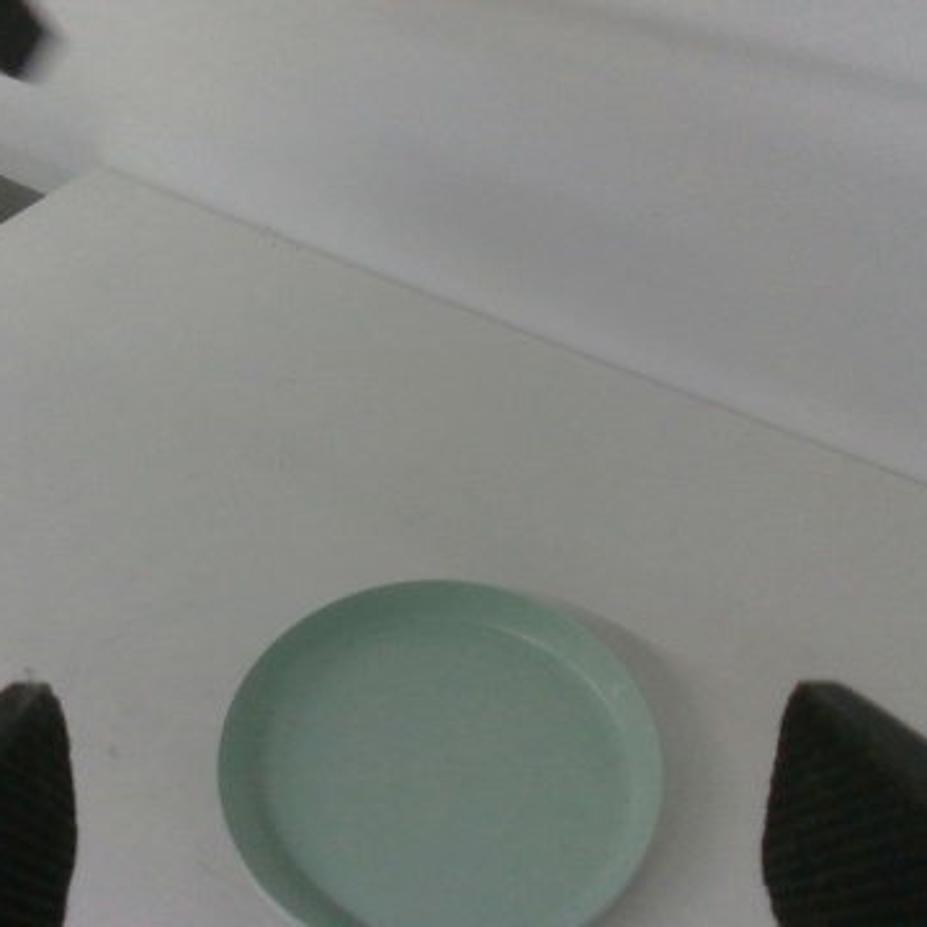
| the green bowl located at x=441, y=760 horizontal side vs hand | right |
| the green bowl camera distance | 51.5 cm |
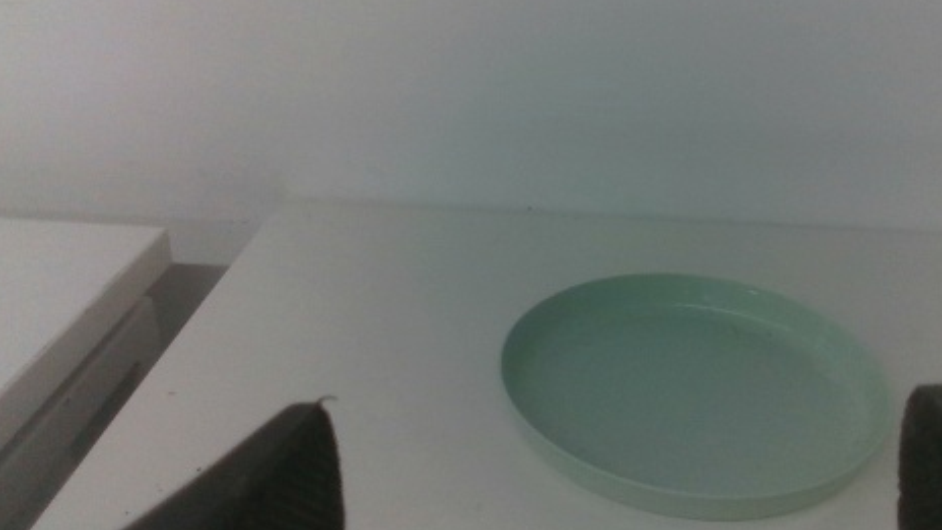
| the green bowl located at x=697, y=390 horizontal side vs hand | right |
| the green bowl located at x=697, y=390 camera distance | 46.8 cm |
